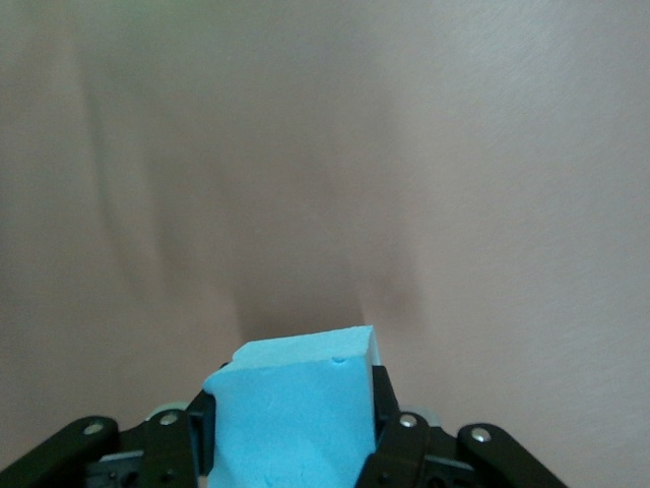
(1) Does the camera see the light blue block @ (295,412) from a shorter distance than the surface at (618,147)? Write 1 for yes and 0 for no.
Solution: 1
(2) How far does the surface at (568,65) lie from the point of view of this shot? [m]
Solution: 0.186 metres
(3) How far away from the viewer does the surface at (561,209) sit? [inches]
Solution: 7.4 inches
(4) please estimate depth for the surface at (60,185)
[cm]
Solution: 27.7 centimetres
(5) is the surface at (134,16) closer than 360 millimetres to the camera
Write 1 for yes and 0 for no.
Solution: 1
